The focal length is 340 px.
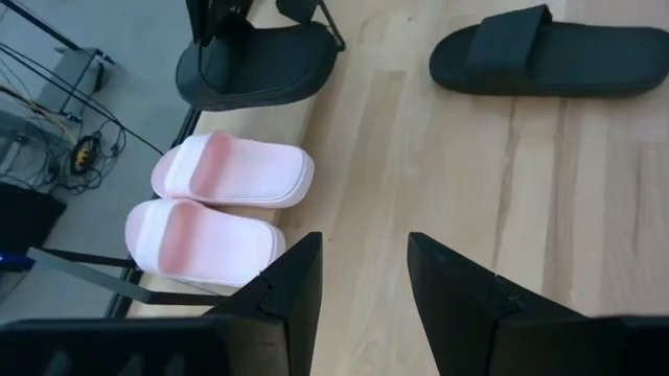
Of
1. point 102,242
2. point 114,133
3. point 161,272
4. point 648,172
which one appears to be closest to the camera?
point 648,172

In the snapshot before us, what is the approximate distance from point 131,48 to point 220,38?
266.1 cm

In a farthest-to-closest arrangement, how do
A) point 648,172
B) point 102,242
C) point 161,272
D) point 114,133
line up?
point 114,133
point 102,242
point 161,272
point 648,172

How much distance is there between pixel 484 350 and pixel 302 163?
13.77 inches

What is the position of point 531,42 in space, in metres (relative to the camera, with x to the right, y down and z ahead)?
(0.215, -0.165, 0.370)

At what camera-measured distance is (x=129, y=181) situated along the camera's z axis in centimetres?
195.1

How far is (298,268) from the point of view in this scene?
7.7cm

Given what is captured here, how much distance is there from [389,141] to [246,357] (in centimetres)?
42.8

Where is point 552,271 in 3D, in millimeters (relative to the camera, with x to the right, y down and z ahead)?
(214, 80, 334)

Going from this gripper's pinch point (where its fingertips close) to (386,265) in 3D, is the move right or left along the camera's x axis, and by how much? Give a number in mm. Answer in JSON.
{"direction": "right", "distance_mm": 47}

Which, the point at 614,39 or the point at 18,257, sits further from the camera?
the point at 18,257

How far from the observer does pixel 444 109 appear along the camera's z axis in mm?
438

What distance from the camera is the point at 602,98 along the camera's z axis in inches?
14.61

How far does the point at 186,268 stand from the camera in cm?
40.7

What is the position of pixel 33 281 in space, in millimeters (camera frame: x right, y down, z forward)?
(-1785, 532, 1970)

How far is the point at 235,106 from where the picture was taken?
13.88 inches

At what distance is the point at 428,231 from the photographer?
15.44 inches

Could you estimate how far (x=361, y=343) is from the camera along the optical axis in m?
0.376

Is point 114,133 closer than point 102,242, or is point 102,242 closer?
point 102,242

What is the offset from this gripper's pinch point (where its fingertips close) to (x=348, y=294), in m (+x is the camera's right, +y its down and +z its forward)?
(0.003, 0.103, 0.292)

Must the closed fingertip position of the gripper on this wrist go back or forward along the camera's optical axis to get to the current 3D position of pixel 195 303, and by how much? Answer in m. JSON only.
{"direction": "forward", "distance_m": 0.231}

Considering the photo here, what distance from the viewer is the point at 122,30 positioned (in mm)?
2576

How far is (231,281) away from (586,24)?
0.521 metres

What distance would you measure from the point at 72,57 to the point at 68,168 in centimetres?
85.4

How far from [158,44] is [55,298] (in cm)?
171.5

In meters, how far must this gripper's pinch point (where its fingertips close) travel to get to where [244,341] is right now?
0.074

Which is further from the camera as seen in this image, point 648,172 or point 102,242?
point 102,242
